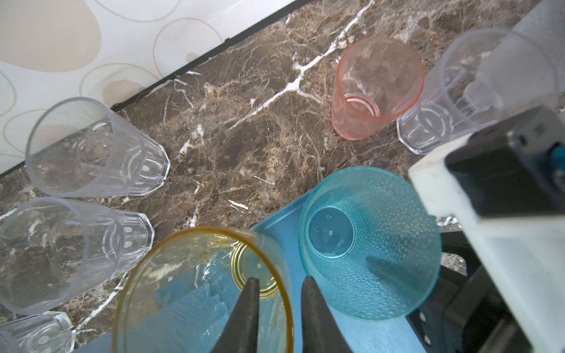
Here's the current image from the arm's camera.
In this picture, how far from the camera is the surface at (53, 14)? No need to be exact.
Roughly 8 inches from the viewpoint.
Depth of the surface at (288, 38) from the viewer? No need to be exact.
It's roughly 11 inches from the lens.
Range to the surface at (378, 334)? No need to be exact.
It's 8 inches away.
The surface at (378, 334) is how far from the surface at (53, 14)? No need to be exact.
Close to 17 inches.
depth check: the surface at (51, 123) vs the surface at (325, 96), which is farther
The surface at (325, 96) lies farther out.
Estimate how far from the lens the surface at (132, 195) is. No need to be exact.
Somewhere near 9 inches.
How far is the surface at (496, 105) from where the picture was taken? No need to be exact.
7 inches, roughly.
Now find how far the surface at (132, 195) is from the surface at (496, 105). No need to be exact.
15 inches or so.
